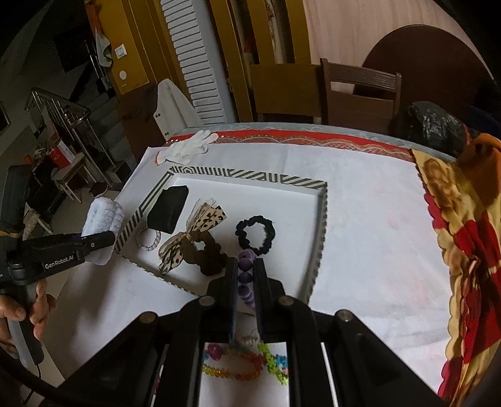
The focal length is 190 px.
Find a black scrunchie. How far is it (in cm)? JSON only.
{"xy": [244, 242], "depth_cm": 28.6}
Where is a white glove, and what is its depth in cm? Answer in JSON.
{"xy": [178, 153], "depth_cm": 49.7}
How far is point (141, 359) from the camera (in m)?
0.040
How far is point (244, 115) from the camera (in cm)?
100.5
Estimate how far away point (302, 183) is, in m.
0.313
